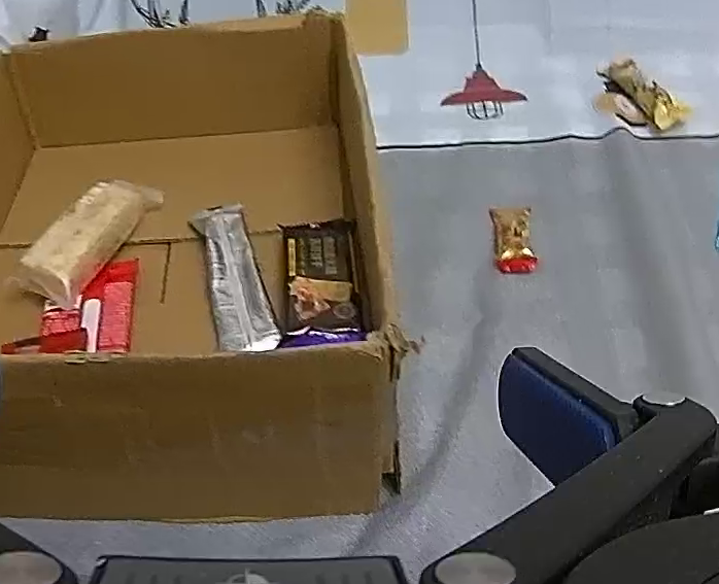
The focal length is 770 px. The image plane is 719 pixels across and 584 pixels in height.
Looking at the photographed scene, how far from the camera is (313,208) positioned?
55.0cm

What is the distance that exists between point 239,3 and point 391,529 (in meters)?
0.532

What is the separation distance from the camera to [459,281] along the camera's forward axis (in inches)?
21.28

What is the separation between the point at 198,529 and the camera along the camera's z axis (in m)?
0.409

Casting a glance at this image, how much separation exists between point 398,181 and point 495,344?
0.187 meters

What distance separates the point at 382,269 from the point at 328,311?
9.3cm

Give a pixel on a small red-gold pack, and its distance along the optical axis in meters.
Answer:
(515,240), 0.554 meters

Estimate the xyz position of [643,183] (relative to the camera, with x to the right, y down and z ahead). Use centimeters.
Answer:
(23.1, -8.0, 59.0)

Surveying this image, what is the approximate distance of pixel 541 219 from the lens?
1.891 feet

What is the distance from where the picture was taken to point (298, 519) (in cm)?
41.2

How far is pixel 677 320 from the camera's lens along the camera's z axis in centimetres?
49.1

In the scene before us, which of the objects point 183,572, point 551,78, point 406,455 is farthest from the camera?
point 551,78

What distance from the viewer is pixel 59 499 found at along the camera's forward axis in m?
0.396

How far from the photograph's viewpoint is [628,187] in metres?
0.589

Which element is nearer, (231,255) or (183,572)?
(183,572)

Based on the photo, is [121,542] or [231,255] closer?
[121,542]

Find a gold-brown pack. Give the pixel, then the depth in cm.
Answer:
(641, 93), 65.8 cm

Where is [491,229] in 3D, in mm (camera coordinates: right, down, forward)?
(100, -45, 573)

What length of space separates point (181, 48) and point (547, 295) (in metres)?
0.333
